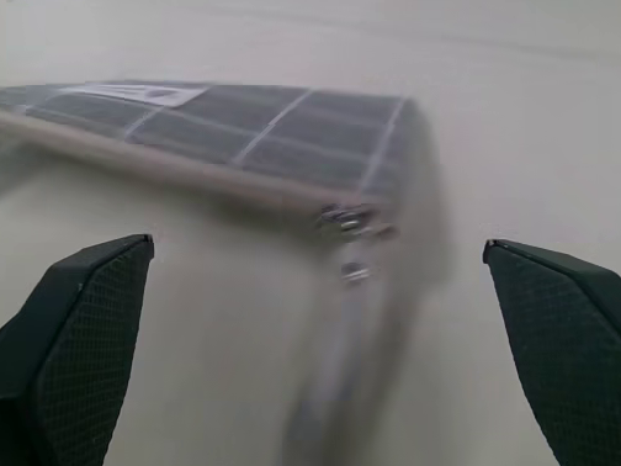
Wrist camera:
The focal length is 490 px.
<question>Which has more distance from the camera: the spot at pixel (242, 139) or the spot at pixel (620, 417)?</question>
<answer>the spot at pixel (242, 139)</answer>
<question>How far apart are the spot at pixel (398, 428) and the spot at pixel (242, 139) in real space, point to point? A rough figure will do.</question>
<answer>111 millimetres</answer>
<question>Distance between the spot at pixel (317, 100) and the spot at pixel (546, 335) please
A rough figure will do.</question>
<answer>164 millimetres</answer>
